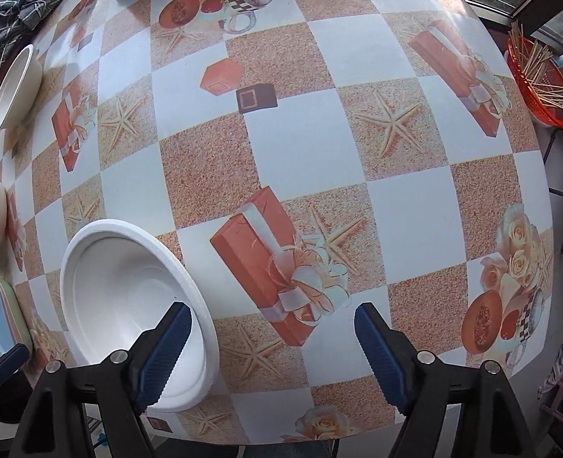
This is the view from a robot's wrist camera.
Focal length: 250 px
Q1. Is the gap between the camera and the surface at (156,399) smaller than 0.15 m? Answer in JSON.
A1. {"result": true}

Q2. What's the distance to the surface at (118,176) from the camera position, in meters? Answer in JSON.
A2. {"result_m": 0.163}

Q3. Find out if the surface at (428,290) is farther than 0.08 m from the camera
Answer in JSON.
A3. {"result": true}

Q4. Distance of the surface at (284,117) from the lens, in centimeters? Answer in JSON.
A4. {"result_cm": 14.9}

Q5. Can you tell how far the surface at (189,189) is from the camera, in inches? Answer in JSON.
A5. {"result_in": 6.2}

